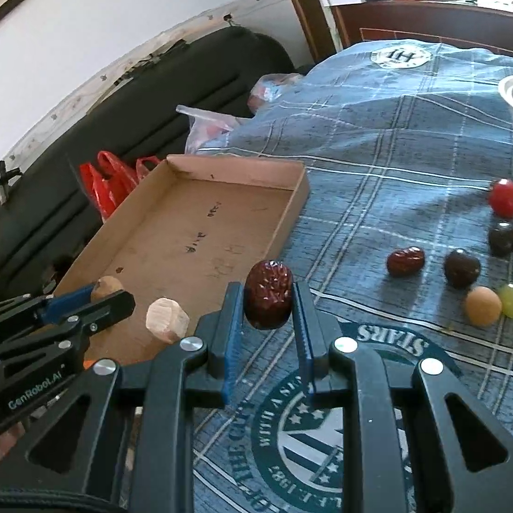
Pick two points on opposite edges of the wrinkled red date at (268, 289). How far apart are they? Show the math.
Physical size ≈ 3.1 cm
Opposite edges: (268, 260), (268, 329)
Size in the image = 329 - 260 = 69 px
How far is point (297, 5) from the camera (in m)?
1.086
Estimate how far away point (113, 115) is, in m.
0.973
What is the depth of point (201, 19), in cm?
112.8
